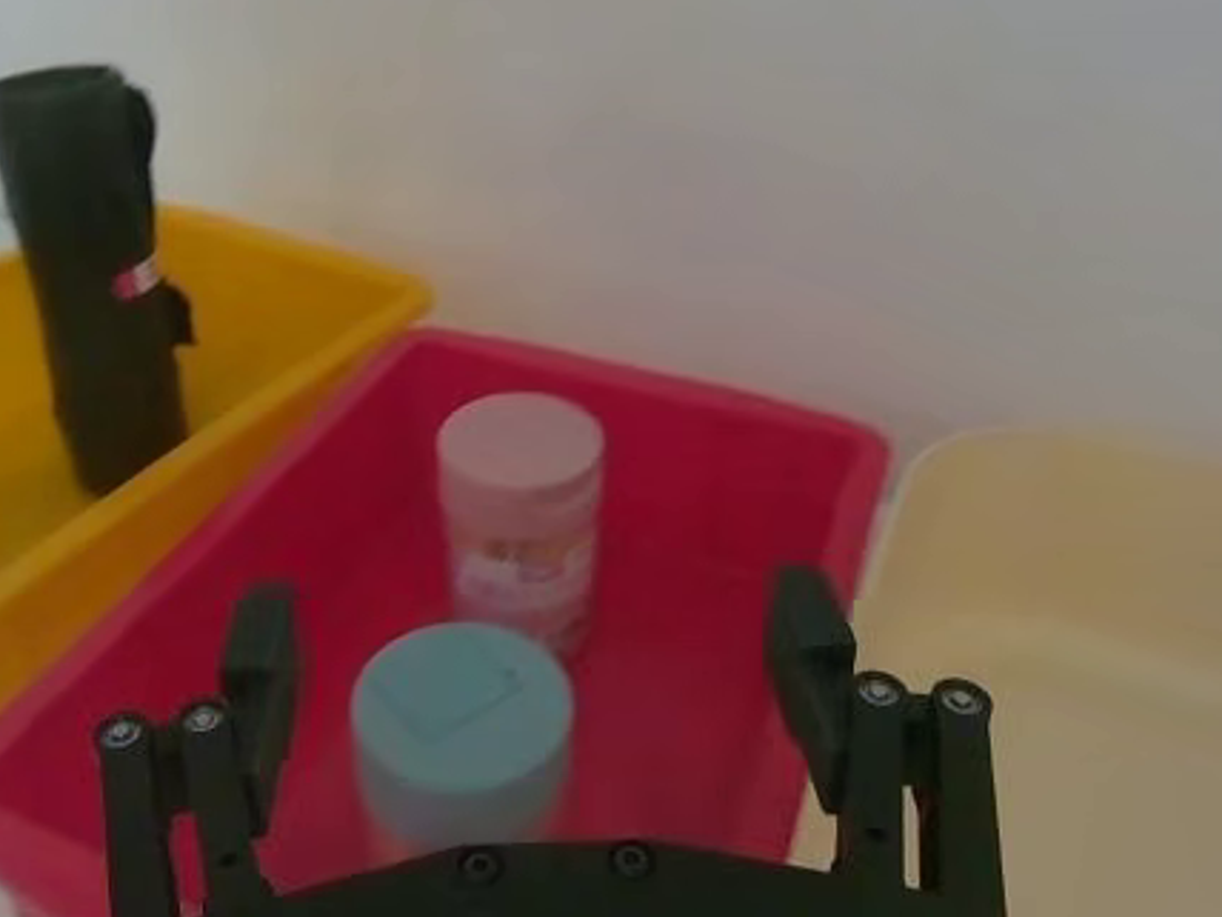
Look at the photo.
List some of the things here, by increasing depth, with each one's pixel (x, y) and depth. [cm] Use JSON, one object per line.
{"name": "light blue lidded jar", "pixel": [461, 732], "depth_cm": 24.2}
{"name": "pink lidded jar", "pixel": [521, 475], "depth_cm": 32.2}

